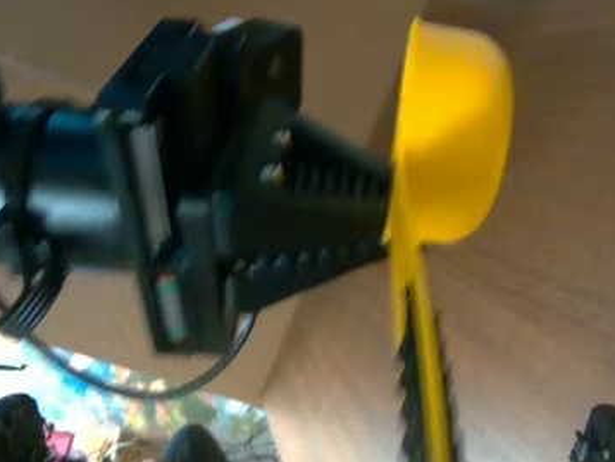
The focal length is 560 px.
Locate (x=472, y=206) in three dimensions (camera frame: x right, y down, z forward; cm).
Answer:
(4.6, -0.7, 15.5)

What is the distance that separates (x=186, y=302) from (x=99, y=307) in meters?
0.819

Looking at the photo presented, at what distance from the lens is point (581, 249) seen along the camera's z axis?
1.464 ft

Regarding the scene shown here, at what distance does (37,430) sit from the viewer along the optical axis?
0.094 meters

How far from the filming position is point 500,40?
0.683 metres

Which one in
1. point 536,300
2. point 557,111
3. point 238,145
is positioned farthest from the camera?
point 557,111

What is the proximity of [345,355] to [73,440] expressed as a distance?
220.4cm

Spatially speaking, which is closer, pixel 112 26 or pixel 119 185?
pixel 119 185

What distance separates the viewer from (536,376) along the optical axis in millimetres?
442

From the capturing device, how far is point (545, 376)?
17.12 inches

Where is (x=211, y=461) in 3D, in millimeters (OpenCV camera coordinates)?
(-306, 731, 1787)

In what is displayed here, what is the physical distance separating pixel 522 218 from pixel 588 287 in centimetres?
11.5

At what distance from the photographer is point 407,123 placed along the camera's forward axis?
5.83 inches

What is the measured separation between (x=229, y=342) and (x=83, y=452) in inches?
105.01

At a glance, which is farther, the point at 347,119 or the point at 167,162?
the point at 347,119

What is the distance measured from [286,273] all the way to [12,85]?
822mm

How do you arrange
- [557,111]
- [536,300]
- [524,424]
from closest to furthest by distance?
[524,424]
[536,300]
[557,111]

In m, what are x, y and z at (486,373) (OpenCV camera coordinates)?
(0.161, 0.127, 0.499)

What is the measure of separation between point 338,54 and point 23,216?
833 mm

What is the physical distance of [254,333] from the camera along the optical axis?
3.308 ft

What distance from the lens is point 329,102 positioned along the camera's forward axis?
950 mm

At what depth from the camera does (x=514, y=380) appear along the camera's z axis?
46.5cm

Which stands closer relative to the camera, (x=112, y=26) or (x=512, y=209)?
(x=512, y=209)
